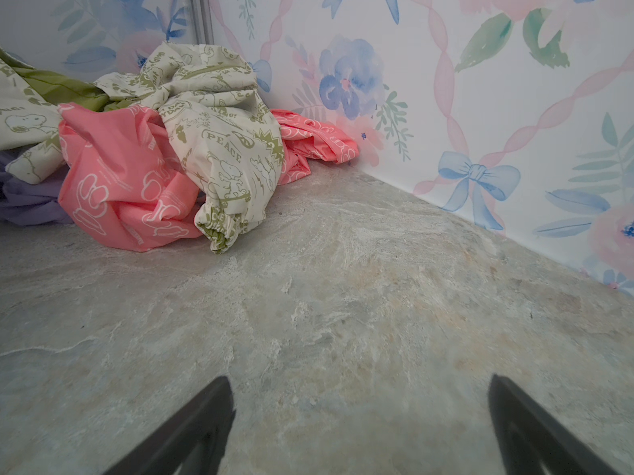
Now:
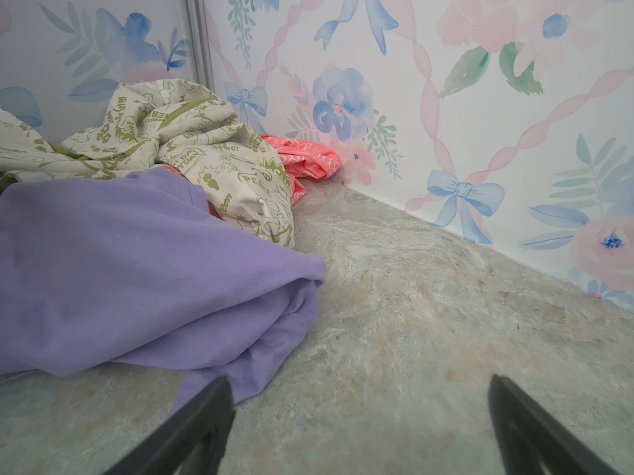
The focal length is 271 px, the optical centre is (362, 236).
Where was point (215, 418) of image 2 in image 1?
on the gripper
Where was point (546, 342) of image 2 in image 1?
[560, 333]
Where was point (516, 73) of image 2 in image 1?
[541, 44]
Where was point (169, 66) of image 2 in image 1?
[168, 35]
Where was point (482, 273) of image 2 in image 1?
[494, 260]
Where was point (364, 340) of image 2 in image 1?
[371, 326]
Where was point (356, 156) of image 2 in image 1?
[363, 136]
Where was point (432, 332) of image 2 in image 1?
[441, 319]
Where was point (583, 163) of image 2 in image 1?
[608, 145]
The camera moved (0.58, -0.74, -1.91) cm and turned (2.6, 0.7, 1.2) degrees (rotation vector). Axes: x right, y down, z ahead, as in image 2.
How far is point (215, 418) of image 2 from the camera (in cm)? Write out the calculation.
Match in image 1: it moves with the camera, so can't triangulate
Depth by eye ~ 8.1 cm
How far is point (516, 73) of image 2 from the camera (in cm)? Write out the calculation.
Match in image 1: (541, 44)
Lens distortion: small, but non-square pixels can throw off triangulation
Depth by eye ~ 41.9 cm
